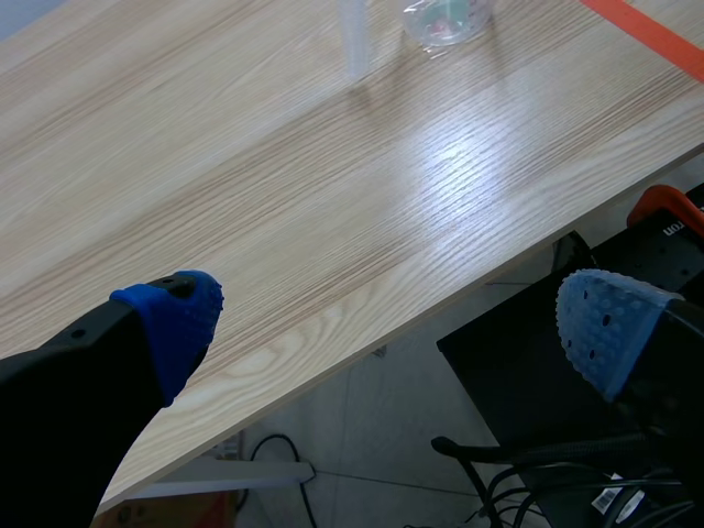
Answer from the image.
1. If you measured from the camera, how much farther would the surface at [330, 167] be than the surface at [169, 385]?
A. 23.4 cm B. 40.1 cm
A
2. If you measured from the camera, how much farther would the surface at [440, 496] be than the surface at [612, 435]?
A. 47.1 cm B. 137.7 cm C. 80.6 cm
A
3. If you measured from the camera, how much farther would the surface at [463, 488] be than the surface at [90, 118]?
A. 42.1 cm B. 4.0 cm C. 8.8 cm D. 19.2 cm
A
4. please estimate depth for the surface at [452, 171]
A. 15.0 cm B. 30.1 cm
B
5. Could you tell me how far apart the surface at [330, 167] and the surface at [463, 488] really are?
A. 76.8 cm B. 48.2 cm
A
